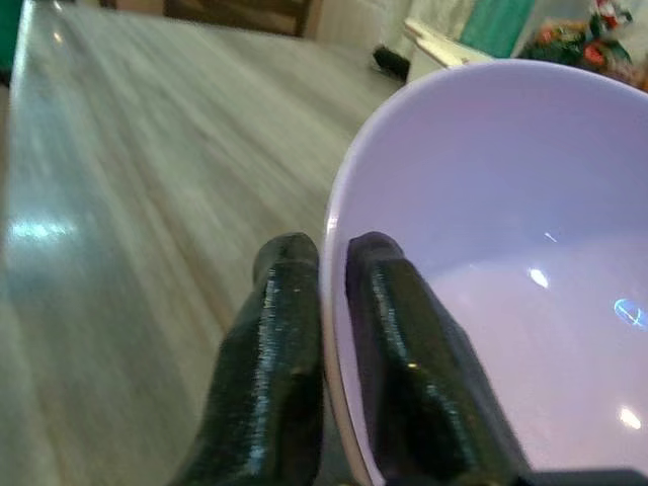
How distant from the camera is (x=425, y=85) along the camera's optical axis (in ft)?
0.347

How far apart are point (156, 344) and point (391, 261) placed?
0.094 m

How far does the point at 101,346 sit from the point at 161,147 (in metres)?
0.136

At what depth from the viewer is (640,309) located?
0.457ft

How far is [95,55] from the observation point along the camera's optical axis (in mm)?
325

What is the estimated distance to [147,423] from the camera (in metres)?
0.114

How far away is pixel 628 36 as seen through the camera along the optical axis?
460 mm

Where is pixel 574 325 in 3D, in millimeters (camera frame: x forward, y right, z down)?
(140, 87, 31)

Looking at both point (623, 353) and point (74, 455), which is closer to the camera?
point (74, 455)

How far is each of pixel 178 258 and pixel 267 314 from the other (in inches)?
4.42

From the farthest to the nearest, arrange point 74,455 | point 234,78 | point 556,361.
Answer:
point 234,78
point 556,361
point 74,455

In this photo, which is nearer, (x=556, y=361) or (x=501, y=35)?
(x=556, y=361)

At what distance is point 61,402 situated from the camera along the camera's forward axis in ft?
0.372

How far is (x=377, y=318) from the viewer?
2.61 inches

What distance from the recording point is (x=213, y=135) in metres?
0.260

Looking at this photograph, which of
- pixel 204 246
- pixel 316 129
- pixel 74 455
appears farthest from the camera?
pixel 316 129

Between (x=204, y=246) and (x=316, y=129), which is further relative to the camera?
(x=316, y=129)

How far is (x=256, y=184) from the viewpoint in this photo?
0.733ft

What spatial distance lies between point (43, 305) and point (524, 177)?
16.6cm

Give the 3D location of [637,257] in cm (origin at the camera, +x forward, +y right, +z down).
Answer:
(14.0, 10.9, 0.8)

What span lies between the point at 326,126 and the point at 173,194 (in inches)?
6.17

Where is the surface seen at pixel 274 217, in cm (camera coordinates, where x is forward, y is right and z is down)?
(20.3, -2.4, -0.9)

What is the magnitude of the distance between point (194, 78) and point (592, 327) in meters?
0.322
